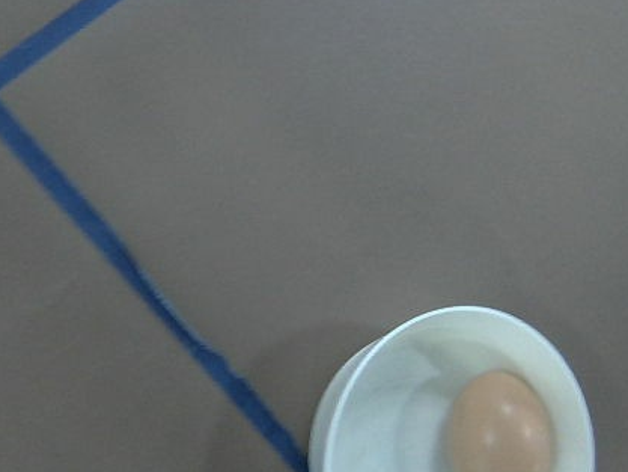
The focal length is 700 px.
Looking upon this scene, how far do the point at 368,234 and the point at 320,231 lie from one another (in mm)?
24

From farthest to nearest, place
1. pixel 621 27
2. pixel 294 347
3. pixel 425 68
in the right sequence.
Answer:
1. pixel 621 27
2. pixel 425 68
3. pixel 294 347

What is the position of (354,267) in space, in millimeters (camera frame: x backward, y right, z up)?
(-324, 19, -15)

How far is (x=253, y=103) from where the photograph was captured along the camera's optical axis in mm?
316

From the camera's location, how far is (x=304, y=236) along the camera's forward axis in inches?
12.48

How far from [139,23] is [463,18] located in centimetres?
16.4

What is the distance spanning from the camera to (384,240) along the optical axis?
0.331m

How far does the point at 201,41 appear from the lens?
0.310m

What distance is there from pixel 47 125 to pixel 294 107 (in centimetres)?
11.0

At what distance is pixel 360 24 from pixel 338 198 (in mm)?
86

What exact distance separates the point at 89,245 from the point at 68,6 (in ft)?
0.334

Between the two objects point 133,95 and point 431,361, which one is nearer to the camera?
point 133,95

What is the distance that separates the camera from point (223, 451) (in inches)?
11.51

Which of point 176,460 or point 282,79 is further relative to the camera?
point 282,79

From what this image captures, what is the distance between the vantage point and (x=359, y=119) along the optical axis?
33.4 cm

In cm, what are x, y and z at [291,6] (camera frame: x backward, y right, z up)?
(-32.8, -1.1, 10.7)

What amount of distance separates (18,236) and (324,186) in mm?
135

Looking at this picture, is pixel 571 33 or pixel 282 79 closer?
pixel 282 79

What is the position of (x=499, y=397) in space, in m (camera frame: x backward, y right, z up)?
(-0.316, 0.081, -0.071)

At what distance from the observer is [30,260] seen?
273mm

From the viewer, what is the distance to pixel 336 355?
12.41 inches

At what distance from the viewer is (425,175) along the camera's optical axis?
343 millimetres

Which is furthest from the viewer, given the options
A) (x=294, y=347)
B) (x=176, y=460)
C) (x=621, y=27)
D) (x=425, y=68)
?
(x=621, y=27)
